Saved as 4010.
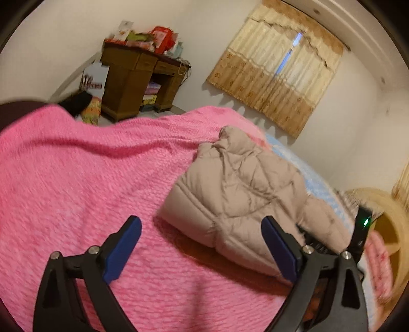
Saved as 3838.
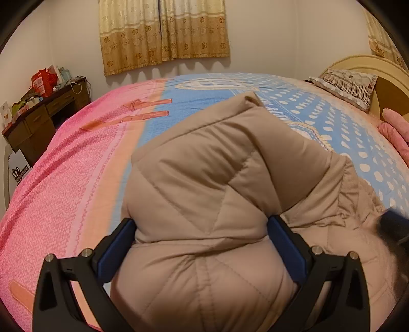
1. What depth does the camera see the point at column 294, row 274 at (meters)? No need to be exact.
0.06 m.
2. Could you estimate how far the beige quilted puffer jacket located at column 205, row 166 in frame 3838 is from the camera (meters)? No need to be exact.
0.10 m.
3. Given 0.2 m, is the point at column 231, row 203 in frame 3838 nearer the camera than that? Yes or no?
Yes.
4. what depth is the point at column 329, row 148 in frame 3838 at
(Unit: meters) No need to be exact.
0.26 m.
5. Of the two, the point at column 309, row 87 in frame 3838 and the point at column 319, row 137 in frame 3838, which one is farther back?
The point at column 309, row 87 in frame 3838.
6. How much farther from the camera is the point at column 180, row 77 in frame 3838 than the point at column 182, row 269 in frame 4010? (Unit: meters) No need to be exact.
0.72 m.
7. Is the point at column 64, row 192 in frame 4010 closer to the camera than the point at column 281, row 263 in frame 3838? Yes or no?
No.
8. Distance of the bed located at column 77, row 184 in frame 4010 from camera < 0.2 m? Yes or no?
Yes.
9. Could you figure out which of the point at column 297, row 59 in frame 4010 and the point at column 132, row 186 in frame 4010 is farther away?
The point at column 297, row 59 in frame 4010.
